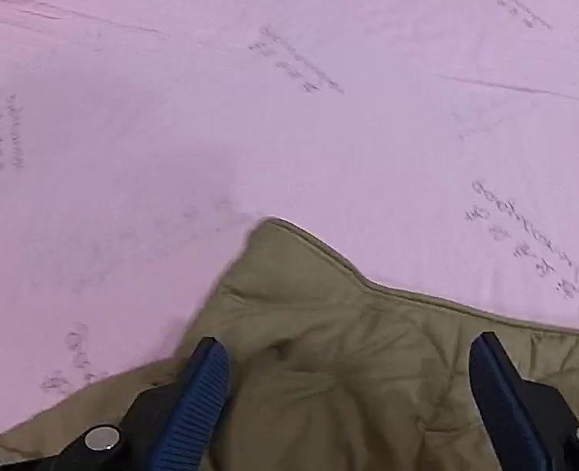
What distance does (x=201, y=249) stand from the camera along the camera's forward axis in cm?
24.3

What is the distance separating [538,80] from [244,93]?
233 millimetres

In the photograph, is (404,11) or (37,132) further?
(404,11)

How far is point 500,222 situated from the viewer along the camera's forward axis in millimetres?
253

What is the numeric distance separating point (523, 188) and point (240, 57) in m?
0.23

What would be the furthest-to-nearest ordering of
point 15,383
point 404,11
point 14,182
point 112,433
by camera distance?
point 404,11, point 14,182, point 15,383, point 112,433

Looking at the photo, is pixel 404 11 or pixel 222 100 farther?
pixel 404 11

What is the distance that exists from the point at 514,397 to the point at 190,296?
166 millimetres

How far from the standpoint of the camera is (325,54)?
1.158 ft

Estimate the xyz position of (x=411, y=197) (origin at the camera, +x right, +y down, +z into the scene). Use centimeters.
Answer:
(6.9, -2.1, 26.6)

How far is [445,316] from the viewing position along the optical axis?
0.20m

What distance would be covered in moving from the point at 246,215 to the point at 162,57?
17.1 cm

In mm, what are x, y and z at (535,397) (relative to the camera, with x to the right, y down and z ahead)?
(50, 34, 86)

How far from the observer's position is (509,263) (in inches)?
9.30

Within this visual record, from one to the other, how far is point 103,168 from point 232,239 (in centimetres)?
9.8

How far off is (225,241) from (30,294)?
10.7 cm

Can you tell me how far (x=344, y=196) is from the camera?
0.872 feet

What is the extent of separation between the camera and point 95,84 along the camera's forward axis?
0.32 m

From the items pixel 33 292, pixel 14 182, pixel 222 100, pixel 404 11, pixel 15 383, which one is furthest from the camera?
pixel 404 11

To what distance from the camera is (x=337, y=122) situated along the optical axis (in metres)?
0.31

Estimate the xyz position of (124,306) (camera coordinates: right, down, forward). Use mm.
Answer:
(-80, 34, 220)

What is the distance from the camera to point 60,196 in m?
0.26

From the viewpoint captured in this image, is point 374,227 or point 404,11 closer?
point 374,227
